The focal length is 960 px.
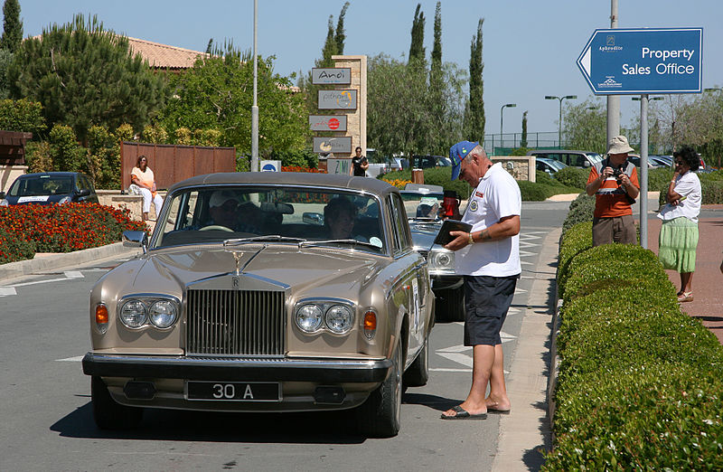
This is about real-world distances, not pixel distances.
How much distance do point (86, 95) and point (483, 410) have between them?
37.3m

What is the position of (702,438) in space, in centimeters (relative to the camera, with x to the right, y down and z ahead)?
(124, 74, 349)

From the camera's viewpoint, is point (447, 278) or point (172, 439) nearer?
point (172, 439)

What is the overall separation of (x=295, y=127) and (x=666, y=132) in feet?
112

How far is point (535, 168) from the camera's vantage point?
55.2 metres

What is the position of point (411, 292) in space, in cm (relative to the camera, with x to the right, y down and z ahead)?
(35, 39, 665)

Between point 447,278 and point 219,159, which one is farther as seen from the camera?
point 219,159

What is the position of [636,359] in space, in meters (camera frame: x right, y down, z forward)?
(1.54, 0.69, 5.34)

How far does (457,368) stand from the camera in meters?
8.63

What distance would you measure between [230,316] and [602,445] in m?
2.52

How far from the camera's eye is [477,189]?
21.5 ft

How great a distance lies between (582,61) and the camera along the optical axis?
12.0m

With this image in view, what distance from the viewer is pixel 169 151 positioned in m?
33.2

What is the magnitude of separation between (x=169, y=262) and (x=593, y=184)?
5.64 m

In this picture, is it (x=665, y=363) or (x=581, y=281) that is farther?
(x=581, y=281)

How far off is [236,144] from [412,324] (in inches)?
1678

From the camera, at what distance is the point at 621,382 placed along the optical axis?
4512 millimetres

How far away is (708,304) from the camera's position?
1168 cm

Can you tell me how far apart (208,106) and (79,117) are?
7.92m

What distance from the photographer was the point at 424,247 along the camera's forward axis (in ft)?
36.6

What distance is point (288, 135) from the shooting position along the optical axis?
4772 cm

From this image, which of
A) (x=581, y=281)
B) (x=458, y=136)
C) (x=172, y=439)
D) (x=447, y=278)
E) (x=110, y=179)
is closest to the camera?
(x=172, y=439)

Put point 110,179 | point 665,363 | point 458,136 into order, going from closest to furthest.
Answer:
point 665,363 < point 110,179 < point 458,136
